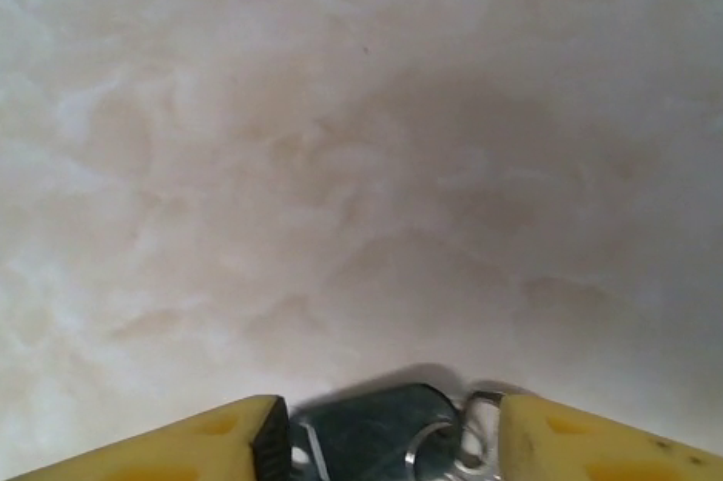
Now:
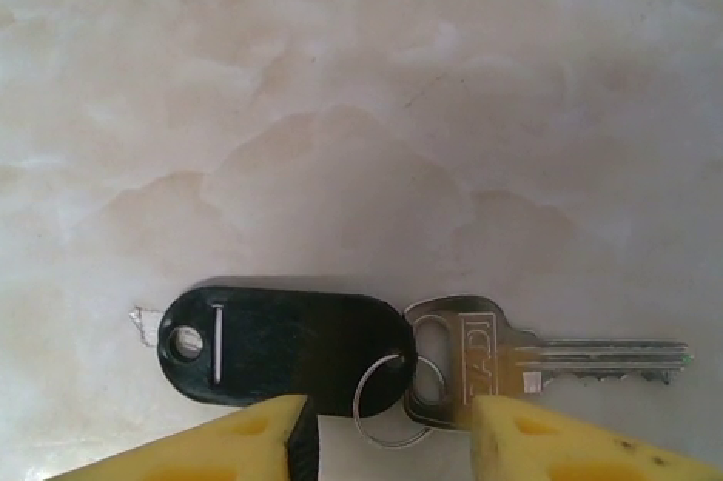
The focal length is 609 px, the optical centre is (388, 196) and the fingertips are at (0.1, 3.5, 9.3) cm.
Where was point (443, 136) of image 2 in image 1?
[490, 240]
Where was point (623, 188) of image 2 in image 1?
[649, 261]
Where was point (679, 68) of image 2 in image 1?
[679, 152]
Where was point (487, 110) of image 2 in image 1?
[523, 213]
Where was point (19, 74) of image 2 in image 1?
[169, 239]
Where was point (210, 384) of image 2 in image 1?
out of view
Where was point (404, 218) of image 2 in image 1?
[468, 312]
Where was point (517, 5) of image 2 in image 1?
[533, 125]
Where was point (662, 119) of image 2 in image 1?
[672, 197]
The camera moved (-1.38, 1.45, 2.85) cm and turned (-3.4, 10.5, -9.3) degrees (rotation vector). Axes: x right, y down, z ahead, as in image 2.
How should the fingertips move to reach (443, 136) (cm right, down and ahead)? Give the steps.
Same point in image 1: (490, 240)
Lens distortion: small
With the camera's turn undone = (490, 240) rotated by (3.4, -10.5, 9.3) degrees = (372, 210)
Disparity in y = 210 - 136 = 74 px
Pixels from centre = 210 - 196 = 14 px
Depth = (focal length * move down - pixels from centre * move ahead) / disparity = (609 * 1.45 - 14 * 2.85) / 74 = (883.05 - 39.9) / 74 = 843.15 / 74 = 11.4 cm
Right of the camera = (x - centre x) * depth / focal length = (443 - 388) * 11.4 / 609 = 1.0 cm
Down from the camera = (y - centre y) * depth / focal length = (136 - 196) * 11.4 / 609 = -1.1 cm
From the fingertips = (right, down, depth) - fingertips = (1.0, -1.1, 11.4) - (0.1, 3.5, 9.3) = (0.9, -4.6, 2.1) cm
Is that point where the fingertips would close? no
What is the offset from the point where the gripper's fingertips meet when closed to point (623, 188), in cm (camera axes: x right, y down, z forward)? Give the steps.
Same point in image 1: (649, 261)
Lens distortion: small
With the camera's turn undone = (649, 261) rotated by (3.4, -10.5, 9.3) degrees = (515, 252)
Disparity in x = 515 - 623 = -108 px
Pixels from centre = 515 - 388 = 127 px
Depth = (focal length * move right - pixels from centre * move ahead) / disparity = (609 * (-1.38) - 127 * 2.85) / (-108) = (-840.42 - 361.95) / (-108) = -1202.37 / (-108) = 11.1 cm
Right of the camera = (x - centre x) * depth / focal length = (623 - 388) * 11.1 / 609 = 4.3 cm
Down from the camera = (y - centre y) * depth / focal length = (188 - 196) * 11.1 / 609 = -0.1 cm
From the fingertips = (right, down, depth) - fingertips = (4.3, -0.1, 11.1) - (0.1, 3.5, 9.3) = (4.2, -3.6, 1.8) cm
Is that point where the fingertips would close? no
